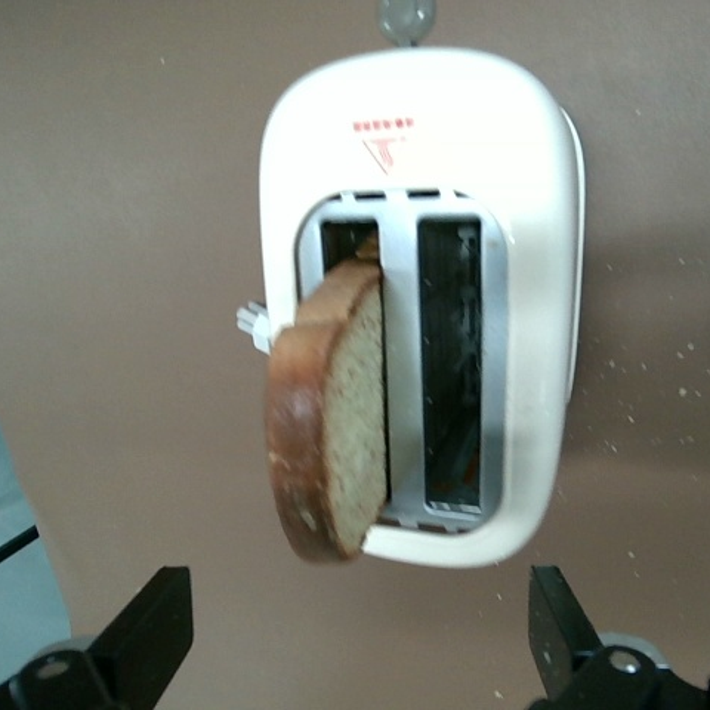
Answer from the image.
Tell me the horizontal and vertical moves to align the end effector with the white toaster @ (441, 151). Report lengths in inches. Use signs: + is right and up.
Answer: [+1.0, +5.3]
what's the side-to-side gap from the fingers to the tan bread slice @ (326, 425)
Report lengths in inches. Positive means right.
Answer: -0.5
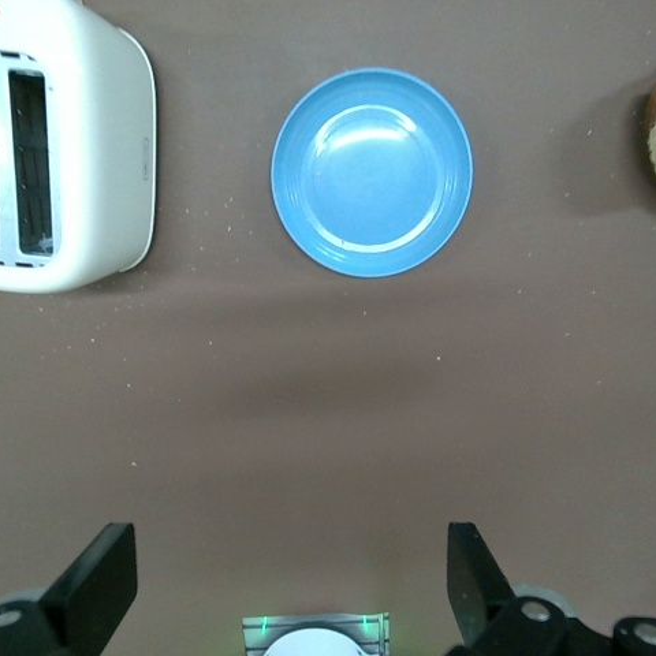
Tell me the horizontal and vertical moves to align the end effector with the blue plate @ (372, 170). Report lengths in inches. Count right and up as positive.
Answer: [+2.2, +7.7]
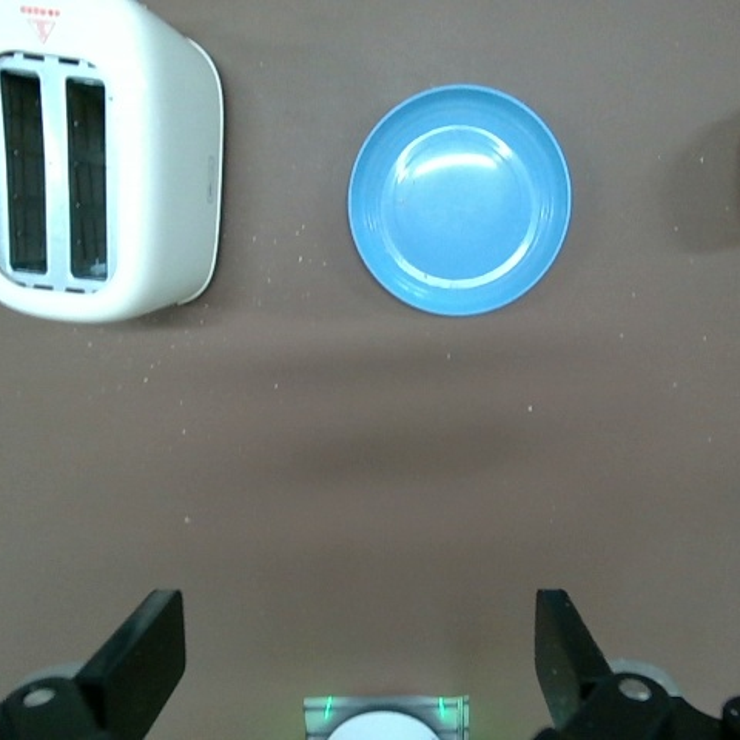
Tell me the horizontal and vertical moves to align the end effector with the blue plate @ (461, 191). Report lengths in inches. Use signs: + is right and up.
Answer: [+2.6, +7.7]
